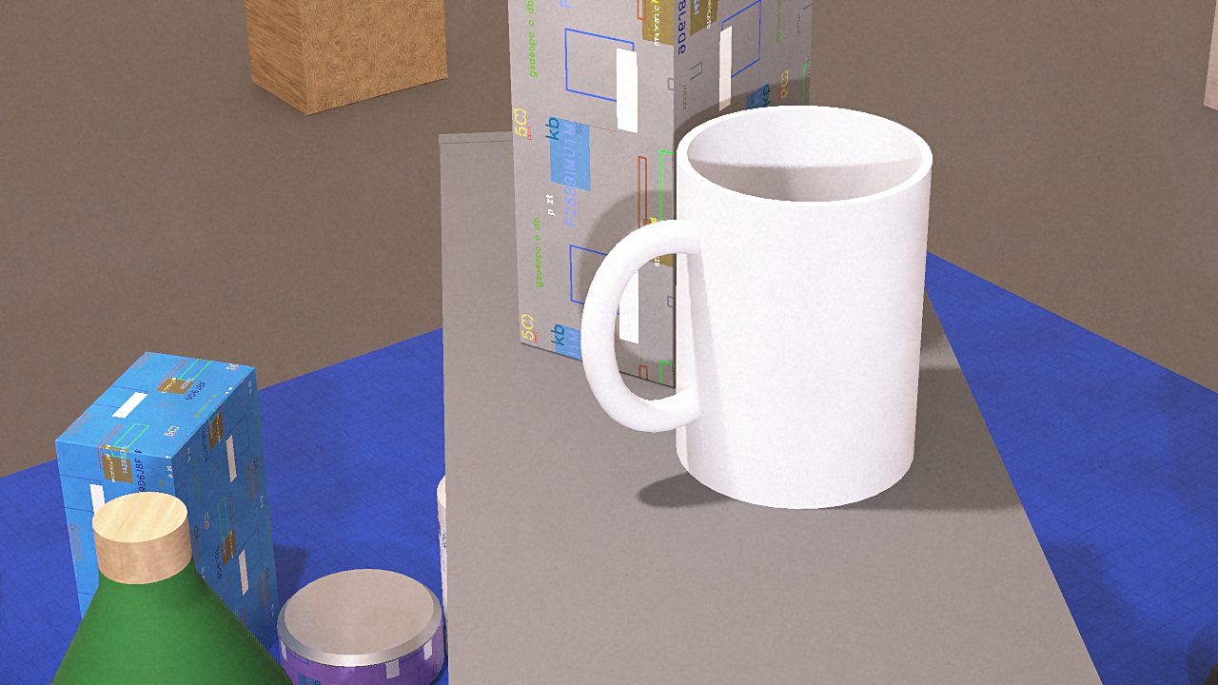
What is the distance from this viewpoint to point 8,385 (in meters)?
2.912

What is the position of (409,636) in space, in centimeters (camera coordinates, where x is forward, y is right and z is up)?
(111.4, -10.1, -15.0)

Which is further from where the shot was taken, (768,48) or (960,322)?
(960,322)

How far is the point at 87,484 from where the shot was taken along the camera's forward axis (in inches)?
41.22

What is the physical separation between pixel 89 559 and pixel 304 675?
12.4 centimetres

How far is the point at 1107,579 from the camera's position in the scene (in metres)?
1.213

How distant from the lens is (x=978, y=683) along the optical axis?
1.962ft

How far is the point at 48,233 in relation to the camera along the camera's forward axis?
3330 millimetres

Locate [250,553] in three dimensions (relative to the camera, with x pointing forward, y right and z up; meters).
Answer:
(1.126, -0.184, -0.108)

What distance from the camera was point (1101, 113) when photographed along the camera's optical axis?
370.1cm

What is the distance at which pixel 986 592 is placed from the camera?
25.05 inches

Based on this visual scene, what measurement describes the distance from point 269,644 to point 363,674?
0.085 meters

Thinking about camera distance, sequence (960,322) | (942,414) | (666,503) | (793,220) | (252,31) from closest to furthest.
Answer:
(793,220) < (666,503) < (942,414) < (960,322) < (252,31)

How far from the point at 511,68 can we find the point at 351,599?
486 mm

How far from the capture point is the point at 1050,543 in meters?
1.246

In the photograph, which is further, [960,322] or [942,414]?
[960,322]

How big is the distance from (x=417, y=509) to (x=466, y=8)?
3017mm
